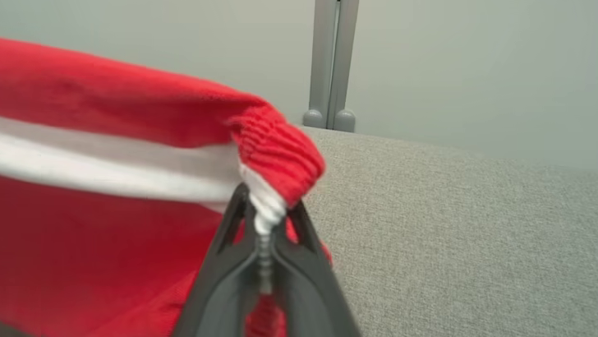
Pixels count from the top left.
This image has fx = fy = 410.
<question>Along the viewing direction, how far away is the point at 536,80 (meters)? Format: JSON</question>
<answer>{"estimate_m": 0.621}</answer>
<question>Along the viewing direction, how far away is the point at 463,302 (meters)? Format: JSON</question>
<answer>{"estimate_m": 0.258}</answer>
<question>Along the viewing direction, how far away is the point at 384,20 (meters)? Format: JSON</question>
<answer>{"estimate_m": 0.625}</answer>
<question>Along the viewing direction, how far away is the point at 589,48 (meters)? Format: JSON</question>
<answer>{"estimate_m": 0.575}</answer>
<question>Along the viewing direction, how far away is the point at 453,31 (meters)? Format: JSON</question>
<answer>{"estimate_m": 0.613}</answer>
<question>Along the viewing direction, how far away is the point at 577,334 (meters)? Format: JSON</question>
<answer>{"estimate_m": 0.249}</answer>
<question>From the camera, how far is the point at 580,288 (meters)? Format: JSON</question>
<answer>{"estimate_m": 0.278}</answer>
